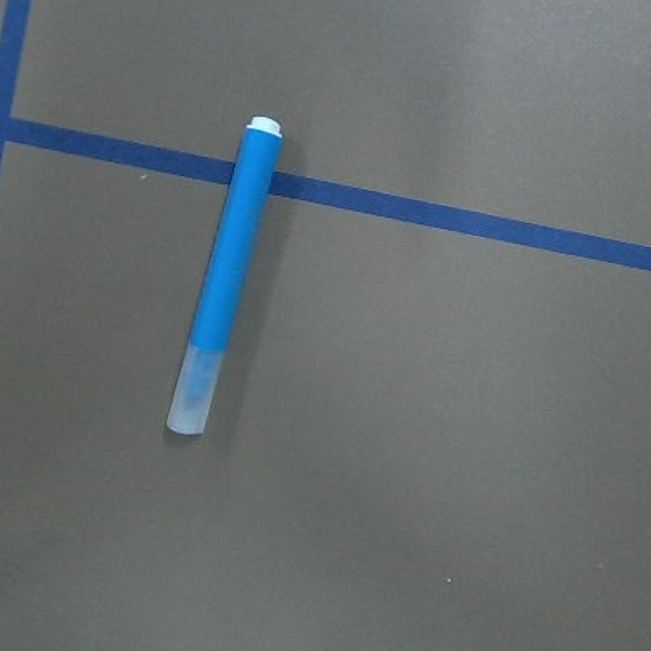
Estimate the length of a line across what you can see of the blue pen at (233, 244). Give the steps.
Real size ≈ 13.4 cm
Opposite edges: (183, 433), (267, 119)
Apparent size = sqrt((267 - 183)^2 + (433 - 119)^2) = 325 px
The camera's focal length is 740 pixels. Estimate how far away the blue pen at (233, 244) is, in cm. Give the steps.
Distance = focal length * real size / apparent size = 740 * 13.4 / 325 = 30.5 cm
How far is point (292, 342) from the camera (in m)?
0.316
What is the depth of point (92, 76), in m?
0.311
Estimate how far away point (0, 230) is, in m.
0.310
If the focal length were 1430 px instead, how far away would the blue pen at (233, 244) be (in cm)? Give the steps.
Distance = focal length * real size / apparent size = 1430 * 13.4 / 325 = 59.0 cm
